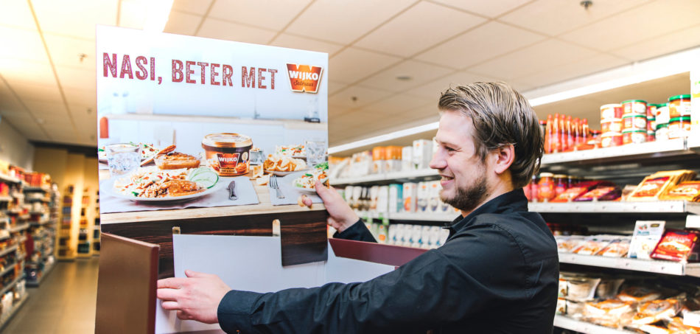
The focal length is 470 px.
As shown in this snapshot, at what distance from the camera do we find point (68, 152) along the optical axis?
47.8ft

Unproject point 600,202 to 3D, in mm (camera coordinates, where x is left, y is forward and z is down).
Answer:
(-1319, 2463, 187)

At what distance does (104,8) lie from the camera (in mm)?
3967

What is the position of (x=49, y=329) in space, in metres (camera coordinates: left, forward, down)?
(3.82, 5.95, 2.07)

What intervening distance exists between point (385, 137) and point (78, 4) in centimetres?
280

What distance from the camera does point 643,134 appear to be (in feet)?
7.76

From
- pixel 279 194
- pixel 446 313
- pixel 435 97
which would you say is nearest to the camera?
pixel 446 313

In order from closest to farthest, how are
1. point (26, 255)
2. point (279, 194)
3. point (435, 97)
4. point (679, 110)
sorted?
point (279, 194)
point (679, 110)
point (435, 97)
point (26, 255)

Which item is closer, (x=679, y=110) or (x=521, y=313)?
(x=521, y=313)

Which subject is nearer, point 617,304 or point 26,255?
point 617,304

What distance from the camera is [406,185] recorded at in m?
3.92

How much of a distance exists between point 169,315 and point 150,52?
2.09 ft

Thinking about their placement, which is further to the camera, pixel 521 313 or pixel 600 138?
pixel 600 138

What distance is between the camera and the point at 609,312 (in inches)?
95.9

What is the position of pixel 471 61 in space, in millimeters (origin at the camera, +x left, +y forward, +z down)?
(-1351, 5176, -1168)

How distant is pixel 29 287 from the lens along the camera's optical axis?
9094 mm

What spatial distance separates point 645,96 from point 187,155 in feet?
8.34

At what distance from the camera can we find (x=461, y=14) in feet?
13.1

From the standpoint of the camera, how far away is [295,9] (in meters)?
3.96

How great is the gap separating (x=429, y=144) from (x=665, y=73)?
1762 mm

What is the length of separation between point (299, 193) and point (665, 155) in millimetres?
2018

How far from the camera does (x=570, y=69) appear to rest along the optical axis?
536cm

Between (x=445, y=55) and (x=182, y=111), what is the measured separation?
13.9 feet
